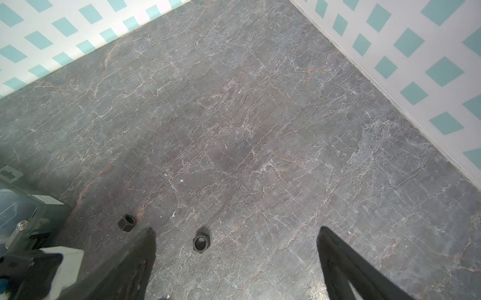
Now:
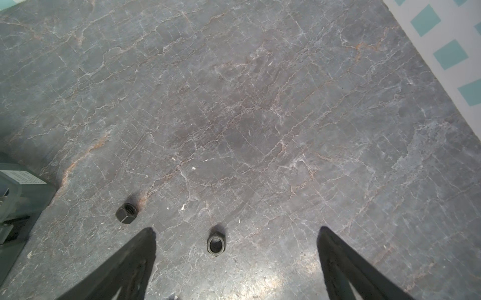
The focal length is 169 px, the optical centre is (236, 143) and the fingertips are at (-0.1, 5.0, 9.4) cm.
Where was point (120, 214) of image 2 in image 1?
[121, 222]
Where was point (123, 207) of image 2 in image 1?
[124, 217]
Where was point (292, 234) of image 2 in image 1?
[267, 229]
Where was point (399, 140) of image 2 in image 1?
[350, 139]
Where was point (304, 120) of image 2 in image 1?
[270, 132]
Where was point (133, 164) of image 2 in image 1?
[133, 182]
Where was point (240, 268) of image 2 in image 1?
[223, 264]
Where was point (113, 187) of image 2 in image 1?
[116, 203]
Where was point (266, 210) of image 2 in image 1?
[243, 210]
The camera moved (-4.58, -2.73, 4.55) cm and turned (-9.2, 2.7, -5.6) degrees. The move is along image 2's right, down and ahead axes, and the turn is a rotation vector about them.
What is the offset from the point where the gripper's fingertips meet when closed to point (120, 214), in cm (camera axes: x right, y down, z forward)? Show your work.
Match in image 1: (121, 222)
Lens distortion: small
Without the rotation = (121, 222) rotated by (9.2, -2.7, 5.6) degrees = (110, 182)
Disparity in y = 182 − 214 = -32 px
Pixels from centre = 182 − 143 = 39 px
Depth = (focal length × move down − pixels from centre × move ahead) ÷ disparity = (169 × (-2.73) − 39 × 4.55) ÷ (-32) = (-461.37 − 177.45) ÷ (-32) = -638.82 ÷ (-32) = 20.0 cm
Right of the camera ≈ -13.8 cm
Down from the camera ≈ 7.8 cm
Offset = (right, down, depth) − fingertips = (-13.8, 7.8, 20.0) − (-0.1, 5.0, 9.4) = (-13.7, 2.8, 10.6) cm
Between the fingers? no
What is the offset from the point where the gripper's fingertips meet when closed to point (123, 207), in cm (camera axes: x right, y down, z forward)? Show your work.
Match in image 1: (124, 217)
Lens distortion: small
Without the rotation = (124, 217) rotated by (9.2, -2.7, 5.6) degrees = (113, 177)
Disparity in y = 177 − 207 = -30 px
Pixels from centre = 177 − 143 = 34 px
Depth = (focal length × move down − pixels from centre × move ahead) ÷ disparity = (169 × (-2.73) − 34 × 4.55) ÷ (-30) = (-461.37 − 154.7) ÷ (-30) = -616.07 ÷ (-30) = 20.5 cm
Right of the camera ≈ -13.7 cm
Down from the camera ≈ 7.3 cm
Offset = (right, down, depth) − fingertips = (-13.7, 7.3, 20.5) − (-0.1, 5.0, 9.4) = (-13.6, 2.3, 11.1) cm
Between the fingers? no
